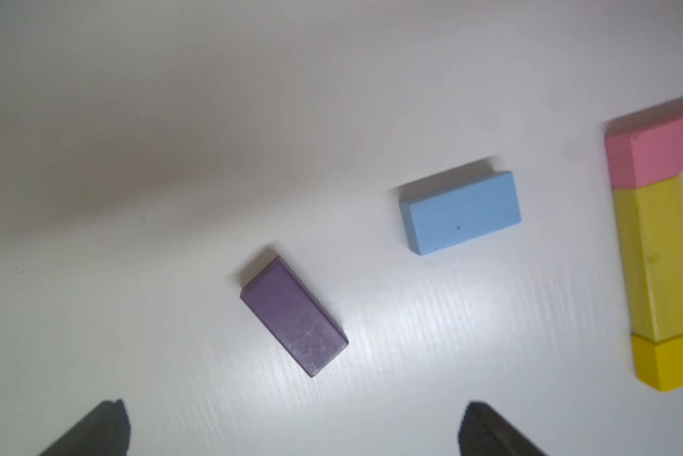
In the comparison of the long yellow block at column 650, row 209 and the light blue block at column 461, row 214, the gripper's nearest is the light blue block.
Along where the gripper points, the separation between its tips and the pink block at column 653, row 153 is 12.4cm.
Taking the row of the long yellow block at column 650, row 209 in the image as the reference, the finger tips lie below it.
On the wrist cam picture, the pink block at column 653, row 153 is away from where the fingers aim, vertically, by 3.5cm up.
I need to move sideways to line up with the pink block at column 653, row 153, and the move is 19.9cm to the right.
